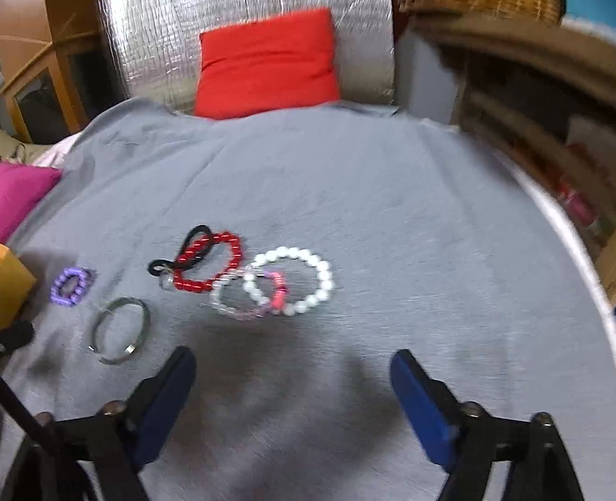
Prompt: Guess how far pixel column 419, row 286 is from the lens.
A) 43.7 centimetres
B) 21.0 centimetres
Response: B

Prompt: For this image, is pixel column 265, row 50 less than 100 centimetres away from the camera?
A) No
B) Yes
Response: B

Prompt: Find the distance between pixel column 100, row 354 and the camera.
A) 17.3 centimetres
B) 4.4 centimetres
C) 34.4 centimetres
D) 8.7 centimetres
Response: A

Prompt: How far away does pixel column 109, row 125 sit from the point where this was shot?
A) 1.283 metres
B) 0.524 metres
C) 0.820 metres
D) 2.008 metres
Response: B

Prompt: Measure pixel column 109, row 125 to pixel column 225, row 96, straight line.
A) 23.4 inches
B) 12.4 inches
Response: B

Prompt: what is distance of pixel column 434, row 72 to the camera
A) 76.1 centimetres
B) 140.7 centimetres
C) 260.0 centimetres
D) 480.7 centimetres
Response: A

